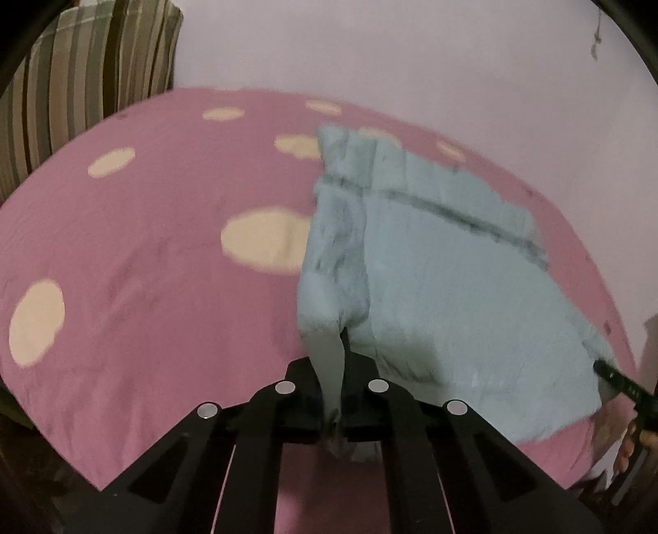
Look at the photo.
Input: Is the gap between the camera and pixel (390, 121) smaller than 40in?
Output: yes
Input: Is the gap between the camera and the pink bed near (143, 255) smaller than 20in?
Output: yes
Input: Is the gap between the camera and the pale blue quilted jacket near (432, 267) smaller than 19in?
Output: yes
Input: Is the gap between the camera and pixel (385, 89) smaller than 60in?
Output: yes
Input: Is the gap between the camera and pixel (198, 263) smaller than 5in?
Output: no
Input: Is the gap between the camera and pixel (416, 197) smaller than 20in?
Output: yes
